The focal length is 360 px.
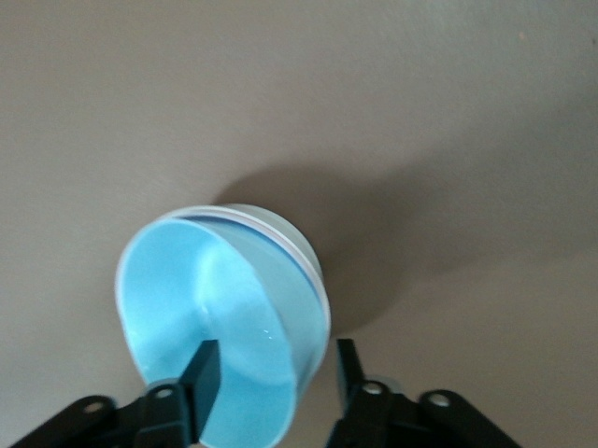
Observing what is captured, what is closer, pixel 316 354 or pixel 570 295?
pixel 316 354

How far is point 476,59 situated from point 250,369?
204 millimetres

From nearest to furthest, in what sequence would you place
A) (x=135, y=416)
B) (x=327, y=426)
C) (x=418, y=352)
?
1. (x=135, y=416)
2. (x=418, y=352)
3. (x=327, y=426)

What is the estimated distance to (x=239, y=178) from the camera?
21.4cm

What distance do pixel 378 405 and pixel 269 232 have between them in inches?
3.66

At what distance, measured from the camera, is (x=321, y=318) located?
6.88 inches

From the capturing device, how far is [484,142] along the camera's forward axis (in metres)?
0.18

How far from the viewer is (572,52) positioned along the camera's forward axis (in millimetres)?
161

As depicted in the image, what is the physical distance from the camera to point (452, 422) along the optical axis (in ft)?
0.31

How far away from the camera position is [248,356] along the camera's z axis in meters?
0.22

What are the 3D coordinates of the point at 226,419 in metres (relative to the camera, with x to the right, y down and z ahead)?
(-0.037, 0.097, 0.180)

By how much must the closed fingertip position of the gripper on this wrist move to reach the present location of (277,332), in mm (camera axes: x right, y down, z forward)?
(-3, 1, 42)

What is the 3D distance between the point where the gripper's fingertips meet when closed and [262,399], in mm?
48

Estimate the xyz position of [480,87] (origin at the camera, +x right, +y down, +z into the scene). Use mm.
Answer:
(86, -67, 173)

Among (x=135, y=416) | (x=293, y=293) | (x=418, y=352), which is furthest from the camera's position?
(x=418, y=352)

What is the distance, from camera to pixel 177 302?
8.14 inches

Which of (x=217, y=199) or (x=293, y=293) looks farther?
(x=217, y=199)

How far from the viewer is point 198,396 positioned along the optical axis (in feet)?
0.41

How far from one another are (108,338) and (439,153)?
26.7cm

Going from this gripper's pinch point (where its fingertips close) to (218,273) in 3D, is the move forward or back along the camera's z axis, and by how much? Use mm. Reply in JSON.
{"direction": "forward", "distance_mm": 47}

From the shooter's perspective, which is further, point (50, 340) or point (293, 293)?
point (50, 340)

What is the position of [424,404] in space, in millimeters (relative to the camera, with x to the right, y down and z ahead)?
(36, 52, 105)

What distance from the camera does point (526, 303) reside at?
0.20 meters

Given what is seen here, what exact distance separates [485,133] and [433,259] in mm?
71

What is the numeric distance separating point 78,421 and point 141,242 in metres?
0.09

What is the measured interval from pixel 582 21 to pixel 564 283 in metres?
0.13

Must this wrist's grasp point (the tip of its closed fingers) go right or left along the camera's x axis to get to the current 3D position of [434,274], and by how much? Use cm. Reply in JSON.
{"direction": "right", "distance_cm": 8.7}
